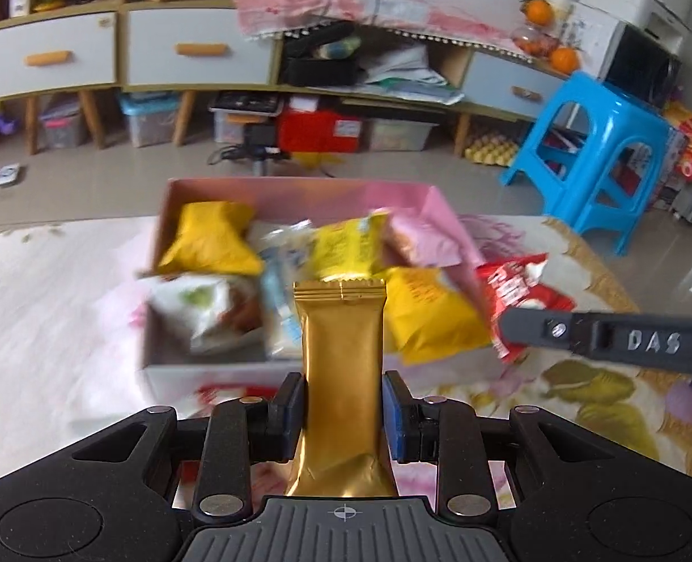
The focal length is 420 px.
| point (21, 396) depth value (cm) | 20.9 |
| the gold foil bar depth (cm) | 14.2 |
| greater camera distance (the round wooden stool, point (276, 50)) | Round wooden stool not found |
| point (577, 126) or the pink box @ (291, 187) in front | pink box @ (291, 187) |
